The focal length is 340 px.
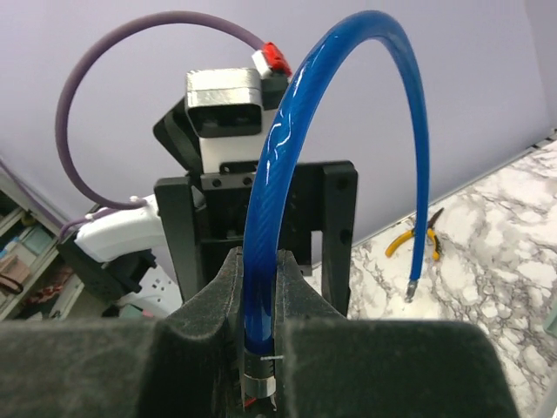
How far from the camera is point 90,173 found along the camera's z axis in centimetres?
73.5

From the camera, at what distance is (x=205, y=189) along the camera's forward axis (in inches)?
8.72

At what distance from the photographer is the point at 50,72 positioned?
24.81 inches

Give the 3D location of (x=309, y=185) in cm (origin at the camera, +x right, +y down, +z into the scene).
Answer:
(1.8, -1.7, 22.0)

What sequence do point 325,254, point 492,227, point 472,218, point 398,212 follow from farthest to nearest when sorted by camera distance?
point 398,212 → point 472,218 → point 492,227 → point 325,254

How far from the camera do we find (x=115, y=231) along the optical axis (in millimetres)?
419

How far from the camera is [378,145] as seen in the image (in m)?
0.754

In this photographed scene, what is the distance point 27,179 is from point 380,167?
2.562ft

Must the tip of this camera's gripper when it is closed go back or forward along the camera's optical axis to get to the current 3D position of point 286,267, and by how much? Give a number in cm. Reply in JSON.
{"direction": "back", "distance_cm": 3.4}

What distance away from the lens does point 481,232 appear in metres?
0.650

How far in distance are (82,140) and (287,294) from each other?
0.751m

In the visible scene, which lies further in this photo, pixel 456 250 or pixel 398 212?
pixel 398 212

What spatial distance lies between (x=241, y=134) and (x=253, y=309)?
127 millimetres

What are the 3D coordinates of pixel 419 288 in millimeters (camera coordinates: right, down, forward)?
(260, 145, 637)

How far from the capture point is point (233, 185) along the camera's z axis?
222mm

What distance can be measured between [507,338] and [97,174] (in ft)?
2.679

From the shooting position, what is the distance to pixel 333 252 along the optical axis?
0.207m

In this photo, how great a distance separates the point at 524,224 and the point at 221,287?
2.260ft

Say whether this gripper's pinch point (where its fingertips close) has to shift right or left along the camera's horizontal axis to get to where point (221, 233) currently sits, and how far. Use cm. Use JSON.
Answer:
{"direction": "left", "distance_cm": 3.5}

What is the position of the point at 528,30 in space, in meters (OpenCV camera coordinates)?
(0.483, -0.354, 0.658)

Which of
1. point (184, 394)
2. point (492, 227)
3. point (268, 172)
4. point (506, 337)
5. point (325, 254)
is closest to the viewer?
point (184, 394)

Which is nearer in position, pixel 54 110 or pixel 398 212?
pixel 54 110

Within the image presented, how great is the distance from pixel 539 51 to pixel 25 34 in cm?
96.9

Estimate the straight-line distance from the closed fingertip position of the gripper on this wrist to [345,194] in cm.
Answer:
7.9

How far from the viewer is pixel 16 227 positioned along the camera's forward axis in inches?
91.08

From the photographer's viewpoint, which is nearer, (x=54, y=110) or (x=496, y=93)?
(x=54, y=110)

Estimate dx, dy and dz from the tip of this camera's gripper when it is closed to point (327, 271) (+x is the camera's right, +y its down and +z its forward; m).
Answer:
(0.034, 0.017, 0.058)
